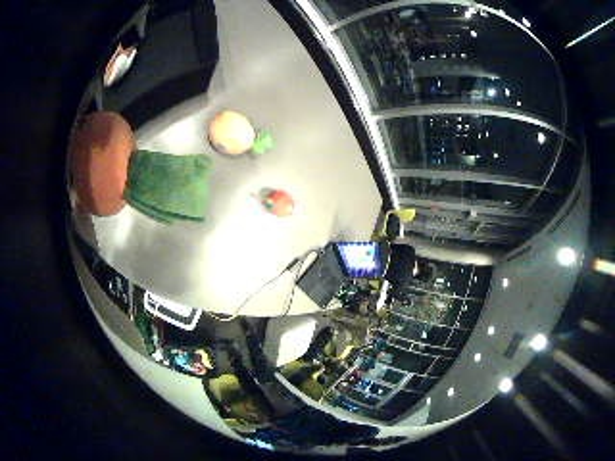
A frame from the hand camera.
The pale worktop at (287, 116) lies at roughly 42.8 cm from the camera.
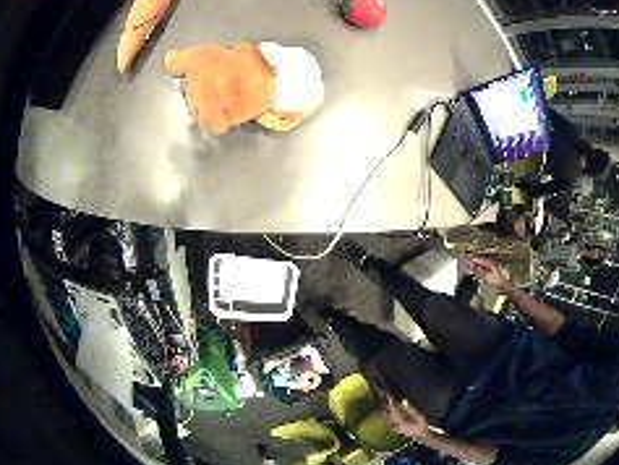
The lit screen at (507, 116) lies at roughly 29.1 cm from the camera.
